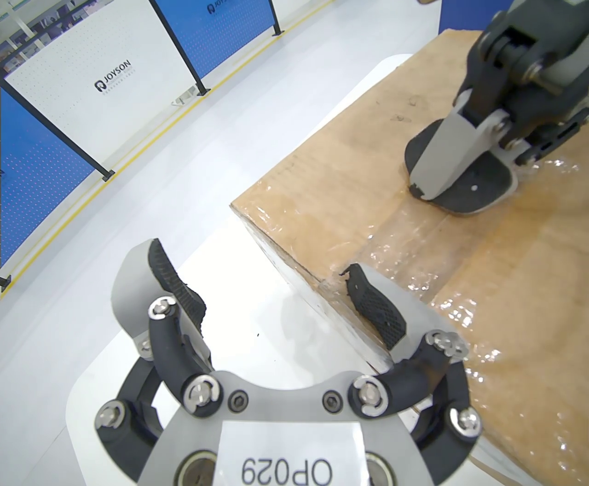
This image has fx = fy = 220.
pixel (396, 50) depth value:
70.8 in
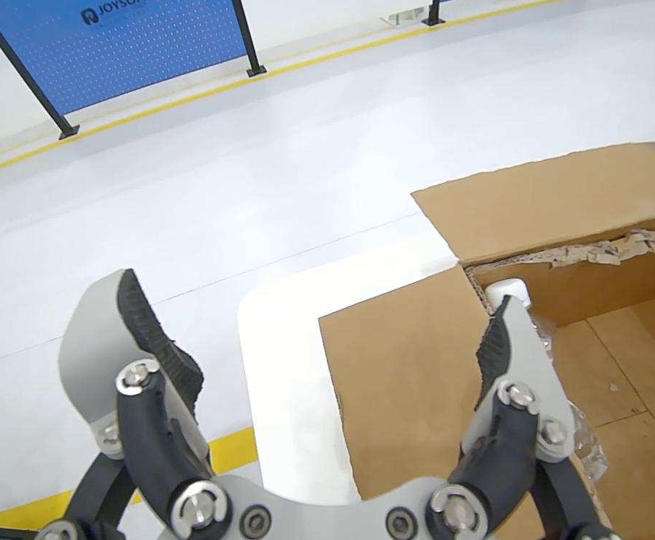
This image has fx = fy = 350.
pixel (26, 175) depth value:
83.7 in
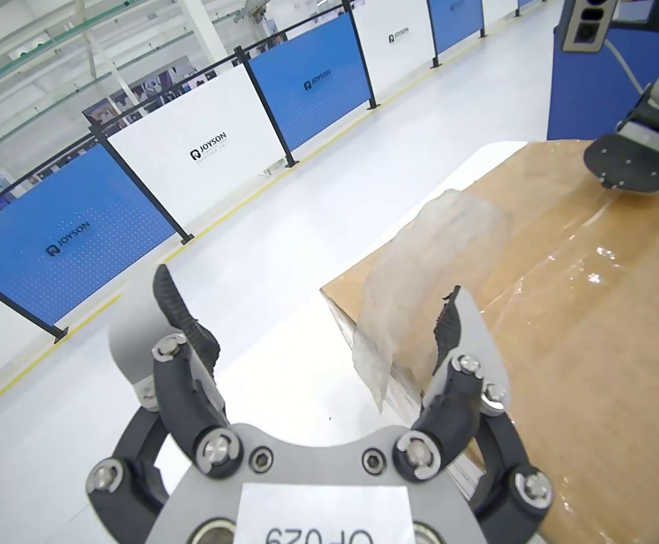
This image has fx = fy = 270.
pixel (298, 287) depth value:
59.7 in
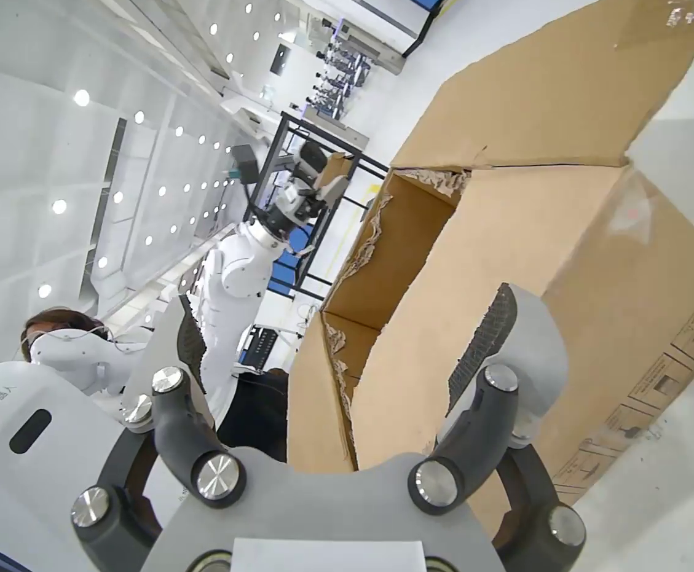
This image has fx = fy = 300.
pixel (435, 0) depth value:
133.9 in
